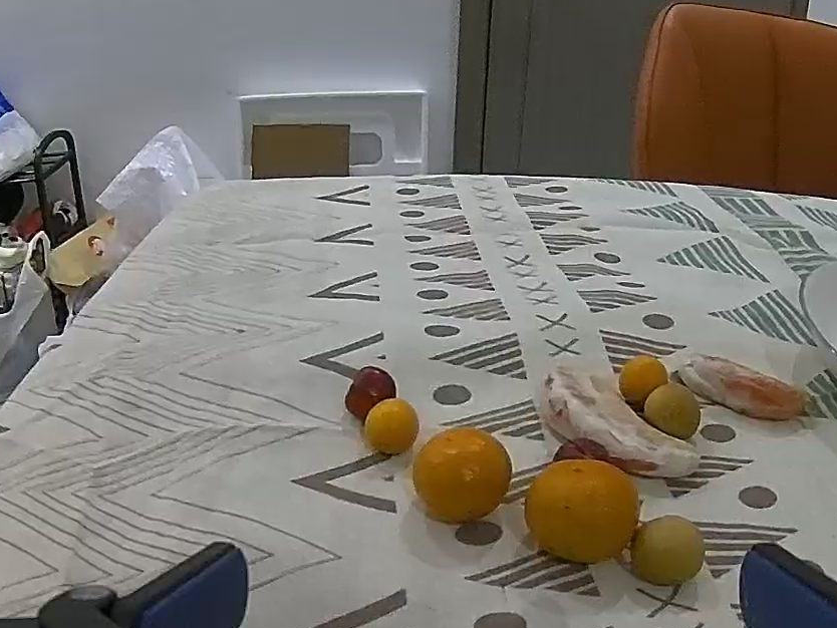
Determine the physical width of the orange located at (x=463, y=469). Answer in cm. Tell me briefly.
3.8 centimetres wide.
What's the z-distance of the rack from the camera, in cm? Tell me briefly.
The camera is 159.5 centimetres from the rack.
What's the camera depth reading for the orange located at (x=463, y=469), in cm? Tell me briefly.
Close to 27.9 centimetres.
